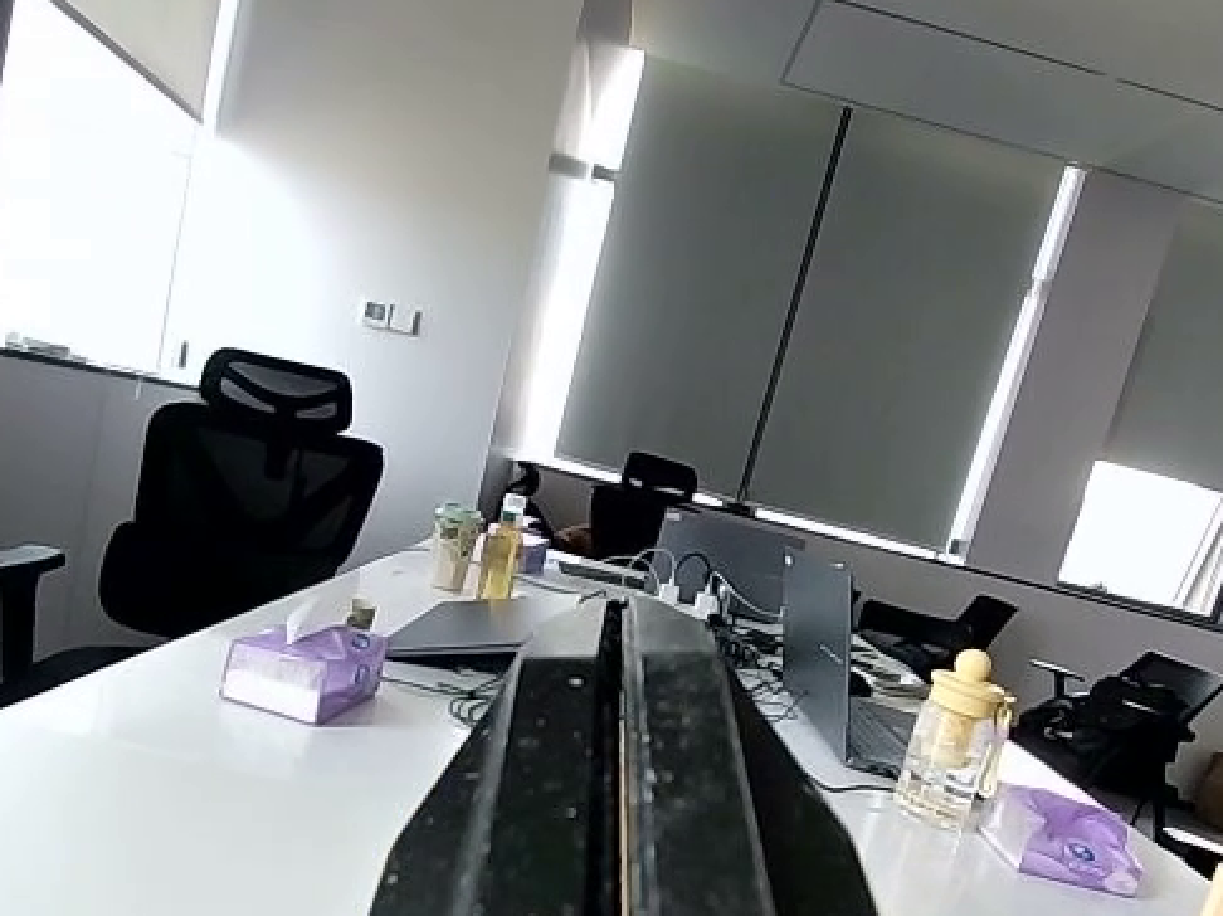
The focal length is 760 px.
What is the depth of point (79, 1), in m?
1.65
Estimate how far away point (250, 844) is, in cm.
48.2
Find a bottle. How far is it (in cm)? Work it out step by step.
Location: (962, 723)
Edge pixels: (934, 824), (984, 652)
Size in the image = sqrt((984 - 934)^2 + (824 - 652)^2) = 179 px
True size ≈ 18.5 cm
Depth = focal length * true size / size in the image = 760 * 18.5 / 179 = 78.5 cm
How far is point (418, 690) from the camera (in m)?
0.82
